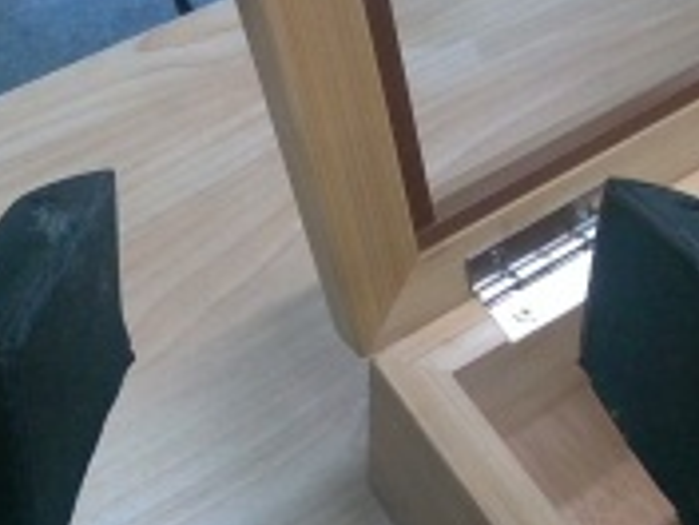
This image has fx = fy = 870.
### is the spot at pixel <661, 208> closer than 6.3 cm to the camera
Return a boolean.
False

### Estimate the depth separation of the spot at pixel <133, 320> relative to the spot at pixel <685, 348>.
Roughly 18.1 cm.

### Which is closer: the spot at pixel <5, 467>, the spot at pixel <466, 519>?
The spot at pixel <5, 467>.

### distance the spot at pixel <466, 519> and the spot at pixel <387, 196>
Roughly 6.5 cm.

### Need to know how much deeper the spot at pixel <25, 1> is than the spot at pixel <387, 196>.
Roughly 109.7 cm.

